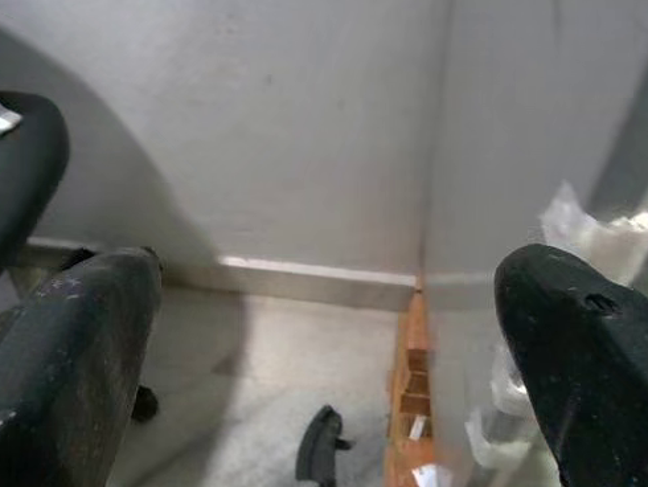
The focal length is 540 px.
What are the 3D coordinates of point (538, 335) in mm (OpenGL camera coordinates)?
(34, -15, -87)

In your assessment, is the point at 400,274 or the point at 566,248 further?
the point at 400,274

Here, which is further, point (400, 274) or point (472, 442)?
point (400, 274)

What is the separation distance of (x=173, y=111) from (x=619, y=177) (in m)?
0.670

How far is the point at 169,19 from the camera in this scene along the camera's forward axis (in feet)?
2.161

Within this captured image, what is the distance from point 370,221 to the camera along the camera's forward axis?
849 mm

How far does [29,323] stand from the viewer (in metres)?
0.065

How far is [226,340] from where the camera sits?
0.950 metres

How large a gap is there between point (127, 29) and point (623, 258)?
0.655 meters

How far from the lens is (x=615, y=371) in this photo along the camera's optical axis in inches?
2.69

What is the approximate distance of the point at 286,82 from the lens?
695 mm

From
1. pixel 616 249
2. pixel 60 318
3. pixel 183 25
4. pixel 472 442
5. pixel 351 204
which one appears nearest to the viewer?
pixel 60 318

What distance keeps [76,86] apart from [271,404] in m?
0.573

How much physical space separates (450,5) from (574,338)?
0.585 m

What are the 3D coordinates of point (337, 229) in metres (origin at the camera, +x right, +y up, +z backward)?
(0.021, 0.022, -0.871)

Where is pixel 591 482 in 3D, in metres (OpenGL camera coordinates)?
(0.037, -0.033, -0.074)

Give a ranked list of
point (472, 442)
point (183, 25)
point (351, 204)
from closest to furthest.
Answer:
point (472, 442) < point (183, 25) < point (351, 204)

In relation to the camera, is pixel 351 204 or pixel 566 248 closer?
pixel 566 248

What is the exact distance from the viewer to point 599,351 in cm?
7.1

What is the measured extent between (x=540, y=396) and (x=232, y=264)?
2.948 ft

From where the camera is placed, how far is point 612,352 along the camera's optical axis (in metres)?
0.069

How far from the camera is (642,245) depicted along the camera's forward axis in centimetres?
21.6

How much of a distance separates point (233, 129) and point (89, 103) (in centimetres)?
21.8
